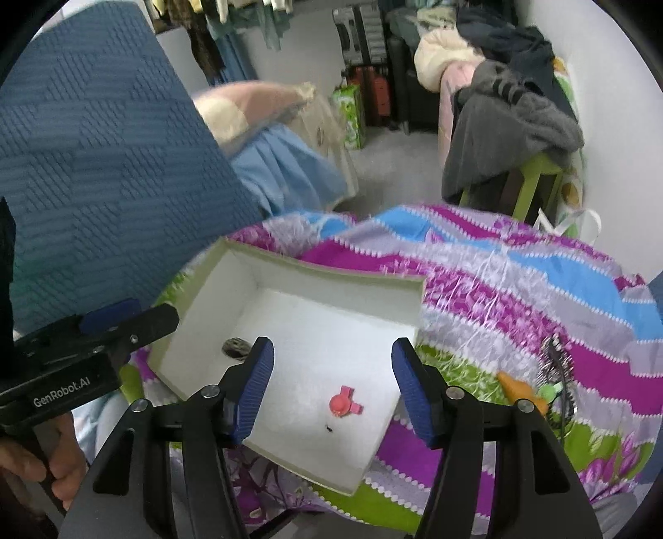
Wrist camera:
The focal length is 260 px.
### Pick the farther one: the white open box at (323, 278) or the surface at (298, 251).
The surface at (298, 251).

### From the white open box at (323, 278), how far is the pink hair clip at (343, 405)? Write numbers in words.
Five inches.

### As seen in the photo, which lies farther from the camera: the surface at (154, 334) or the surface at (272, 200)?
The surface at (272, 200).

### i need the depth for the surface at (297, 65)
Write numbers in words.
Sixty-three inches.

